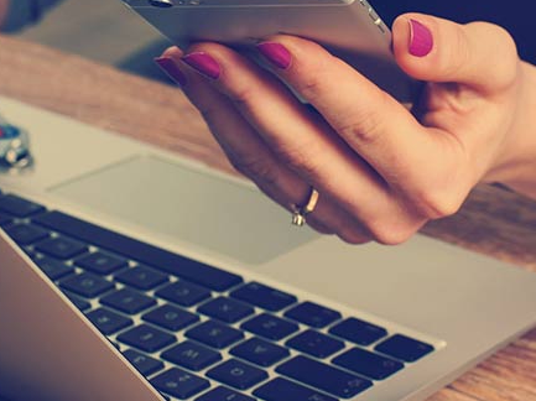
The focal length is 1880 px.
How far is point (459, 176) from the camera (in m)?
0.618
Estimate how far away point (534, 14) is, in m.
0.952
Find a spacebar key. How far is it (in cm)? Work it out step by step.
Position in the image: (140, 251)
Edge pixels: (36, 217), (237, 284)
Size in the image = √((237 − 36)² + (284 − 217)²) = 212 px
Actual size ≈ 7.5 cm
Depth = focal length × actual size / size in the image = 1880 × 7.5 / 212 = 66.5 cm
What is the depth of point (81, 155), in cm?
76.5
